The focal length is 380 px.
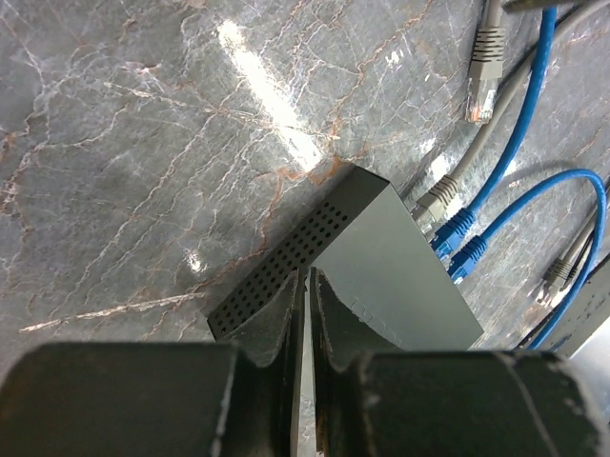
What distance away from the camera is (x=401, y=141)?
0.595 feet

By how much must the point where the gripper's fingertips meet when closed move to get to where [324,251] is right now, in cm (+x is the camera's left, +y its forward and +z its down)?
(-0.7, 0.5, -1.0)

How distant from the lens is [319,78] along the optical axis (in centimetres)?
14.8

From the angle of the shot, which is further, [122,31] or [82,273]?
[82,273]

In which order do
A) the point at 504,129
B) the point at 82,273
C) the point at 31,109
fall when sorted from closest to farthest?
the point at 31,109, the point at 82,273, the point at 504,129

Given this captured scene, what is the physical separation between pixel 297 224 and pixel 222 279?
4.2 centimetres

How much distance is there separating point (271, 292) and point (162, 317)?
0.158 ft

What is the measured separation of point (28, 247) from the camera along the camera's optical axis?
12.4 centimetres

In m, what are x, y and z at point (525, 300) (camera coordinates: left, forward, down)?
(-0.189, 0.325, 0.062)

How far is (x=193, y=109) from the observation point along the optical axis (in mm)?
130

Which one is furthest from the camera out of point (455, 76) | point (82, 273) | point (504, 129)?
point (504, 129)

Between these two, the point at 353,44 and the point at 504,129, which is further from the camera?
the point at 504,129

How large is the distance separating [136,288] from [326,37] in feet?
0.40

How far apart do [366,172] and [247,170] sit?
53 mm

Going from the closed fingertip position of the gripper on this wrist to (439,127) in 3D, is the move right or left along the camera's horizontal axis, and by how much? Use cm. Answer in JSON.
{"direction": "right", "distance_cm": 6.7}

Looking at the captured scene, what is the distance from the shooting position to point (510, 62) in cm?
19.4

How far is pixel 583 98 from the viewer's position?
0.24 meters

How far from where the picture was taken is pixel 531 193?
0.24m

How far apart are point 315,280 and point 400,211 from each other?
2.24 inches

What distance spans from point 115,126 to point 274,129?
57mm

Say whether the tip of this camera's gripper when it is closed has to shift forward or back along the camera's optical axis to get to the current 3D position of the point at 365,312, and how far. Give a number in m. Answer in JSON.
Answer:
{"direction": "forward", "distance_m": 0.035}

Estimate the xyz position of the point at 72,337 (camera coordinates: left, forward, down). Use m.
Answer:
(0.093, 0.144, 0.042)

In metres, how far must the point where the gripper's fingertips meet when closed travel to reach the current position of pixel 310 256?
0.01

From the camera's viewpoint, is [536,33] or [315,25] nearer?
[315,25]

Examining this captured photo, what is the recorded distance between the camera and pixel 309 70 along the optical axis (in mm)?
144

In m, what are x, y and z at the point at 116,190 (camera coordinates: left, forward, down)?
(0.067, 0.129, -0.014)

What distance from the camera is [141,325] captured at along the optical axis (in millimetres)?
156
